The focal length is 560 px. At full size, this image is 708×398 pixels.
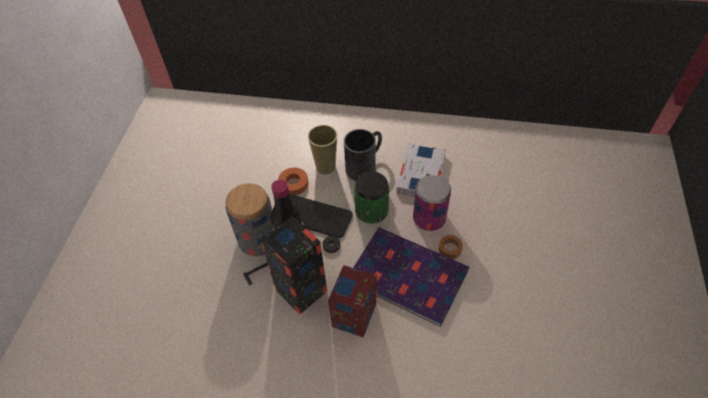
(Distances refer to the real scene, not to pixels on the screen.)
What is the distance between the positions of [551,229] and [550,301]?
6.91 inches

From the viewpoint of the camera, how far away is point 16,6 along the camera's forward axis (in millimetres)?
1013

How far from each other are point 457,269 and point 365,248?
195mm

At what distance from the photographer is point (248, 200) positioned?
110.0cm

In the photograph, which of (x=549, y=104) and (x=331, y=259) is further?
(x=549, y=104)

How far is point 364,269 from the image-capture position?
1156 millimetres

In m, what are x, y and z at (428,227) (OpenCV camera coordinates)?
(0.160, 0.063, 1.209)

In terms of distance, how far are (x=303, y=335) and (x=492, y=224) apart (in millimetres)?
474

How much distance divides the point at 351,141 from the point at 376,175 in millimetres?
142

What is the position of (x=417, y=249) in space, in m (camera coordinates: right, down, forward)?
(0.134, 0.107, 1.181)

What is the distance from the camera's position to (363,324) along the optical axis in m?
1.032

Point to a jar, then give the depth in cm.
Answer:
(249, 216), 108.2 cm

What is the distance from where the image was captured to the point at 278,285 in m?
1.099

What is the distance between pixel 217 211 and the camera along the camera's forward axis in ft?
4.169

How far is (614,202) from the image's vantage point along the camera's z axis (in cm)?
125.6

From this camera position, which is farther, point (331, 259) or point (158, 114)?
point (158, 114)

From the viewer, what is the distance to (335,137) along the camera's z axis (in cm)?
126.8

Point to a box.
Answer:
(353,300)

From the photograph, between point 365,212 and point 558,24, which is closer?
point 365,212

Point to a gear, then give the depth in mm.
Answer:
(331, 247), 1192 mm
